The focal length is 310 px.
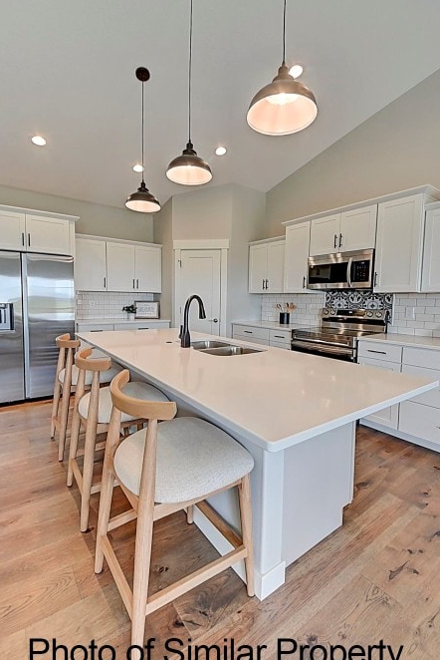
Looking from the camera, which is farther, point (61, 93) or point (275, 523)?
point (61, 93)

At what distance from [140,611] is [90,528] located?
795 millimetres

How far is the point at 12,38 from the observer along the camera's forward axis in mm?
2279

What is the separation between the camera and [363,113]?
3.42 metres

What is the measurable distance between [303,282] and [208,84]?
235 cm

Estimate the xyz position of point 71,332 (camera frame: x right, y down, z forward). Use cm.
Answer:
(-189, 2, 396)

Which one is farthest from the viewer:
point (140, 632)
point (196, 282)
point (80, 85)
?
point (196, 282)

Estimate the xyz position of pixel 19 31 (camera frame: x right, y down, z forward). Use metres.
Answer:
(-1.51, -2.24, 2.24)

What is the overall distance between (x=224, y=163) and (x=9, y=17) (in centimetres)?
244

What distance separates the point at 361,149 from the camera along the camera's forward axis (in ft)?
11.9

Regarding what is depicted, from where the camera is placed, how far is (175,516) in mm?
1862

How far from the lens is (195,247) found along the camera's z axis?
4649mm

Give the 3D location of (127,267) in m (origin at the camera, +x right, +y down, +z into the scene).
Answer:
(-1.43, -0.97, 4.79)

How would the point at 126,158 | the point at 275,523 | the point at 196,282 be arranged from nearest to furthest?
the point at 275,523
the point at 126,158
the point at 196,282

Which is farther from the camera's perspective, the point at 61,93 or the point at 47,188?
the point at 47,188

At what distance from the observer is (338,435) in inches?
62.7

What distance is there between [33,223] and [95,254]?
3.01 feet

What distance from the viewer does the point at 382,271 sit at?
10.3ft

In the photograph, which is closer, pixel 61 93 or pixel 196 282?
pixel 61 93

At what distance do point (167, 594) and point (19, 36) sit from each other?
3.62 metres

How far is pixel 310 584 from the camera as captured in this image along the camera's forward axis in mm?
1439

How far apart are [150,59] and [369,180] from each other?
2.61 meters

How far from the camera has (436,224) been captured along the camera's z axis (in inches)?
109
